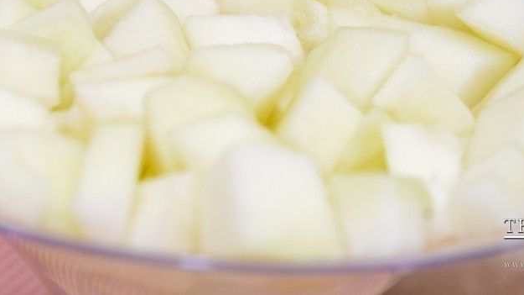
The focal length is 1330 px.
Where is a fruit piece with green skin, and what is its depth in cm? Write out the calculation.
Pixel: (267, 207)
Edge pixels: (201, 187), (339, 230)
Size in the image = sqrt((339 - 201)**2 + (230 - 187)**2) = 145 px
Actual size ~ 2.7 cm
Depth = focal length * actual size / size in the image = 1330 * 2.7 / 145 = 24.8 cm
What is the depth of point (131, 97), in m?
0.288
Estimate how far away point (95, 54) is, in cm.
31.2
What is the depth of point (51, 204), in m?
0.263
